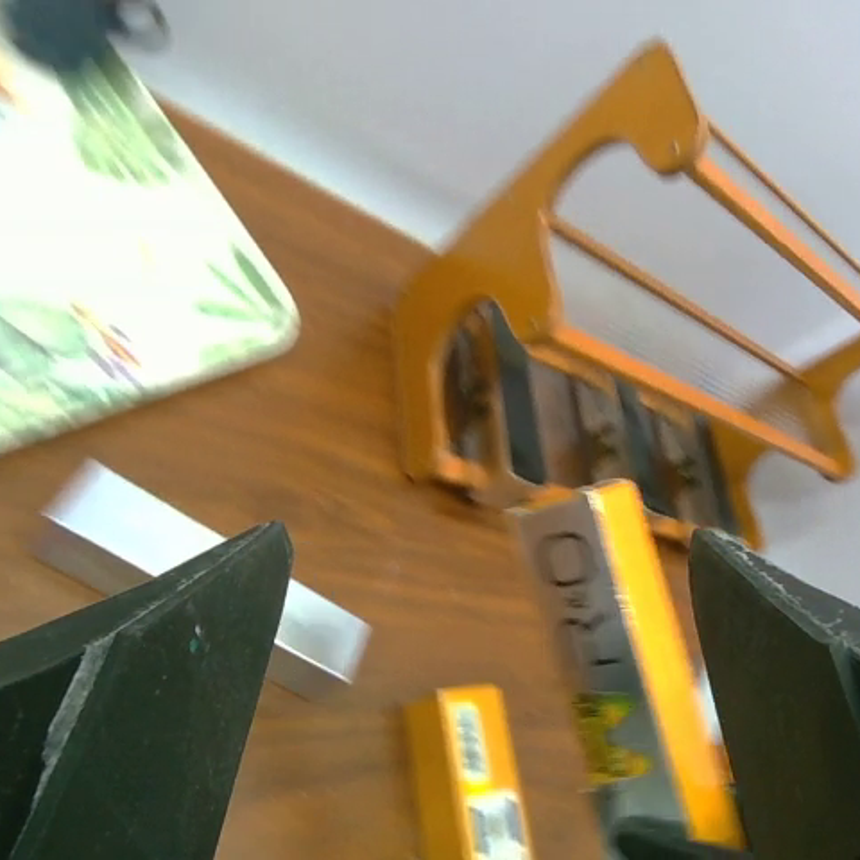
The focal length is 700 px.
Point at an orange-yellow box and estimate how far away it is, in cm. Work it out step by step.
Position in the image: (472, 816)
Edges: (415, 783), (514, 770)
Span in the image = √((514 − 415)² + (783 − 770)²) = 100 px
Actual span ≈ 6.1 cm
Depth = focal length × actual span ÷ span in the image = 700 × 6.1 ÷ 100 = 42.7 cm
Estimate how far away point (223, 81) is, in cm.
57.7
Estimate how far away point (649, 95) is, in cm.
44.4
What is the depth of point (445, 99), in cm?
61.4
